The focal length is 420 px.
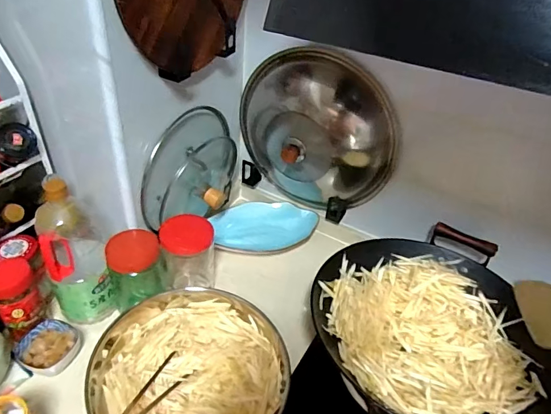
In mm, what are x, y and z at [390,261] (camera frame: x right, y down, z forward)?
(213, 102, 799)

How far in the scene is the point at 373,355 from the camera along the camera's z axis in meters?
0.657

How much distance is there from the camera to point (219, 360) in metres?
0.675

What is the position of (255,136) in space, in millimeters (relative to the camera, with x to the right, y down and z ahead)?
(-49, -163, 962)

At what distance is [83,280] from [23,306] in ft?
0.342

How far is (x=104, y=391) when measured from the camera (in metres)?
0.630

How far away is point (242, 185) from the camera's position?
1091 millimetres

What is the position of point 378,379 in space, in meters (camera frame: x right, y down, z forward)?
(0.145, 0.246, 0.611)

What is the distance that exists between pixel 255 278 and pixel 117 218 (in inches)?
13.43

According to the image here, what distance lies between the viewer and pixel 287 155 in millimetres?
833

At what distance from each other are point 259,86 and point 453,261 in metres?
0.515

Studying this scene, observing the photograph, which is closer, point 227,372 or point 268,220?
point 227,372

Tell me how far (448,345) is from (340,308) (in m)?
0.182

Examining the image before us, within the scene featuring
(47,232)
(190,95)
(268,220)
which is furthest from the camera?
(268,220)

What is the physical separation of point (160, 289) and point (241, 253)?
0.272 meters

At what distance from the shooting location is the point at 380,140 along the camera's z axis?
850mm

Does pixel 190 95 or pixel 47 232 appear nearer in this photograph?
pixel 47 232

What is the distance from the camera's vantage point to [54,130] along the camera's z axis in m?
0.778

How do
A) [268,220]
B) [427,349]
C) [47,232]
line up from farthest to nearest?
1. [268,220]
2. [427,349]
3. [47,232]

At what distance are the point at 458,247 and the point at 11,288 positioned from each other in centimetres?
79.0

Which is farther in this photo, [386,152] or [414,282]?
[386,152]

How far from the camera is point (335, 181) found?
0.946 metres

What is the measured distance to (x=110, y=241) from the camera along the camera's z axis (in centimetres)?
72.0
